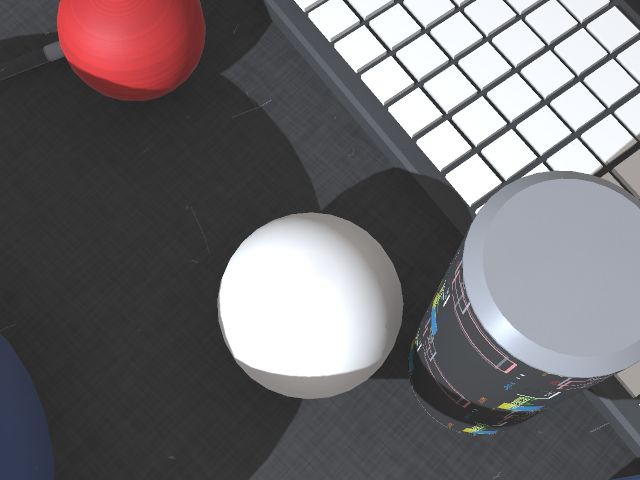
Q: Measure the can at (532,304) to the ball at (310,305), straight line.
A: 8.8 cm.
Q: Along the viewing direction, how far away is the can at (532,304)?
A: 19.4 cm.
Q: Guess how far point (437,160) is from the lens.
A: 33.5 cm.
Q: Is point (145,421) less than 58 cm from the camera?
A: Yes.
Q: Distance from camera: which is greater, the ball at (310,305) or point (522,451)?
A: Point (522,451).
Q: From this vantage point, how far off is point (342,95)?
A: 35.3 cm.
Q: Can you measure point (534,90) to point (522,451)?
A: 14.9 cm.
